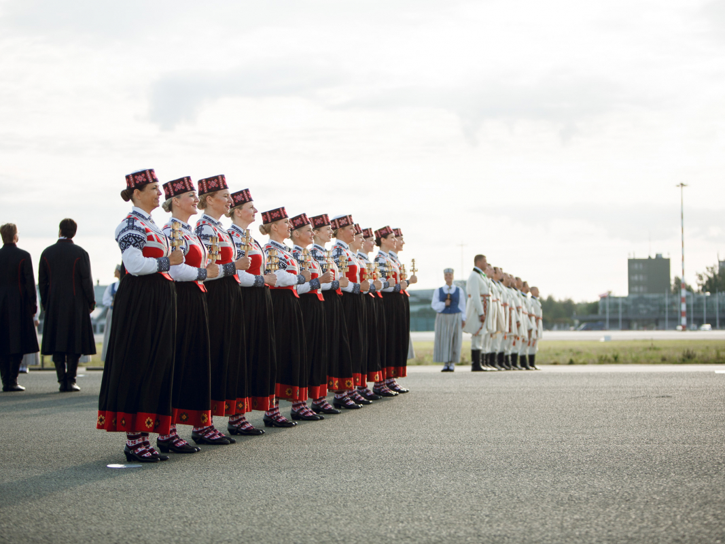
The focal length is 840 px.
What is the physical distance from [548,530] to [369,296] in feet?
25.0

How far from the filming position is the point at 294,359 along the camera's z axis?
357 inches

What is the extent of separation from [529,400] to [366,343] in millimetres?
2239

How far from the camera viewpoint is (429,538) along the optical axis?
4.02m

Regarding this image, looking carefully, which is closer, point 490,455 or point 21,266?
point 490,455

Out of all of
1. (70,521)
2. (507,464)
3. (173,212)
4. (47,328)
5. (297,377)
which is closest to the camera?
(70,521)

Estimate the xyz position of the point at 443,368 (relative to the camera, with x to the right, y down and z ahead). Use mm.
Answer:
(1801, 2157, 18743)

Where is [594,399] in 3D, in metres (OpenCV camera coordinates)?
(2.96, 1.63, 10.77)

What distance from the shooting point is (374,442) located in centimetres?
718

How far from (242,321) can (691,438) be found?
406cm

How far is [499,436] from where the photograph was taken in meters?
7.41

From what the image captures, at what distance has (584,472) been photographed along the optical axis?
5.61 m

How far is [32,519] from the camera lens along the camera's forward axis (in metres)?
4.50

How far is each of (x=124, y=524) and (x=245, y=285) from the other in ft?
12.6

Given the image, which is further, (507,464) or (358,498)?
(507,464)

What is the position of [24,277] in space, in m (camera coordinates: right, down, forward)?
(-5.15, 0.09, 12.77)

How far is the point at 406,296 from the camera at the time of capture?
1273cm

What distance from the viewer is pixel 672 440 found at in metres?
6.97

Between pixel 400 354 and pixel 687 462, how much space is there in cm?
667

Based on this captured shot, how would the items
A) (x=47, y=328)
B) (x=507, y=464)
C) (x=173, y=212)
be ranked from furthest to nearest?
(x=47, y=328) > (x=173, y=212) > (x=507, y=464)

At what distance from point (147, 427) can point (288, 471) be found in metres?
1.32

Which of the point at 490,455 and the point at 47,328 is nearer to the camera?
the point at 490,455

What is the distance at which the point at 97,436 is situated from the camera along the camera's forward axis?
25.5 feet
